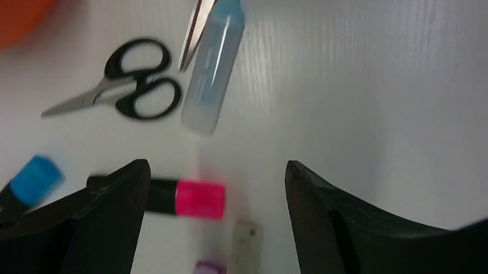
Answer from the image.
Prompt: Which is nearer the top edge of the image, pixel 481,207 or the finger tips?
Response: The finger tips are closer to the top edge than pixel 481,207.

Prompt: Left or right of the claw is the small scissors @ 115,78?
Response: It's left for the small scissors @ 115,78.

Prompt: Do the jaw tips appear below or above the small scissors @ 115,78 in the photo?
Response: The jaw tips appear below the small scissors @ 115,78 in the photo.

